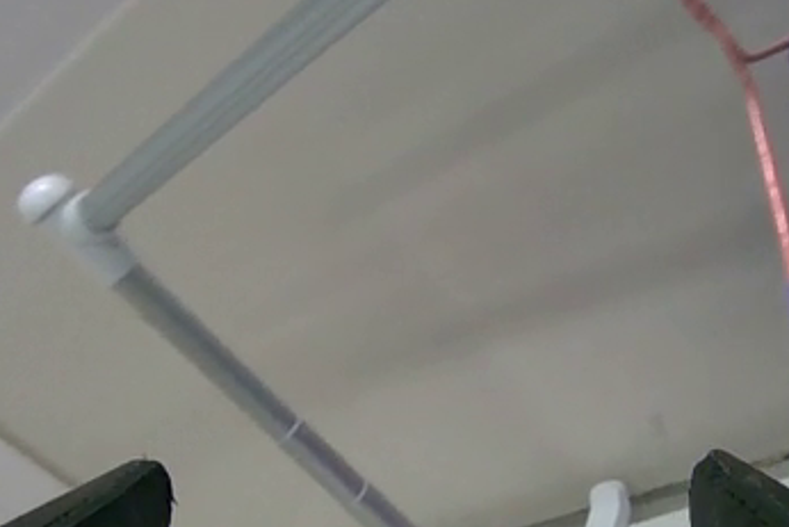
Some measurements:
Question: Looking at this frame, how far are the fingertips from the rail at (318, 21)?
Answer: The distance separating the rail at (318, 21) from the fingertips is 0.245 meters.

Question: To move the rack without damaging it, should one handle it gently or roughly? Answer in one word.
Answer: Gently

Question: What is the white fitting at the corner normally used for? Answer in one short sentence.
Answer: It is used to join tubes together into a frame.

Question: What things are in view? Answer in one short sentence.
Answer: There are grey tubes joined by a white connector, a thin reddish strand, a white rounded piece, two dark gripper fingertips and a plain pale surface behind them.

